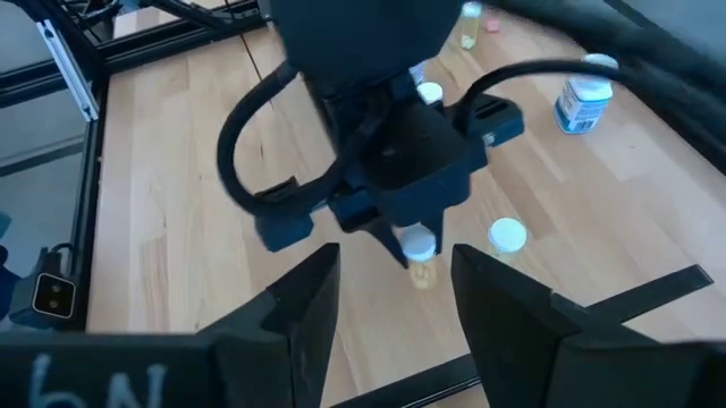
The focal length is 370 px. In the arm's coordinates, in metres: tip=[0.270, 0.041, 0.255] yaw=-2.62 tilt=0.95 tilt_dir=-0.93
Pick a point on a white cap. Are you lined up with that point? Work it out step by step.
White cap: at (507, 231)
Where the gripper would land if it went straight down: (422, 375)
Offset right in the picture ≈ 0.076 m
Offset up in the picture ≈ 0.092 m
Picture right, in the arm's axes = (cos(yaw), sin(yaw)) = (cos(-2.62), sin(-2.62)) = (-0.867, -0.498)
Picture up, in the arm's axes = (-sin(yaw), cos(yaw)) = (0.498, -0.867)
Move = offset right × picture right + offset up × picture up = 0.076 × (-0.867, -0.498) + 0.092 × (0.498, -0.867) = (-0.020, -0.118) m
Target = tip + move = (0.270, 0.041) + (-0.020, -0.118) = (0.250, -0.077) m
Length of the move = √((-0.020)² + (-0.118)²) = 0.120 m
Lined up (within 0.02 m)? 0.120 ≥ 0.02, so no
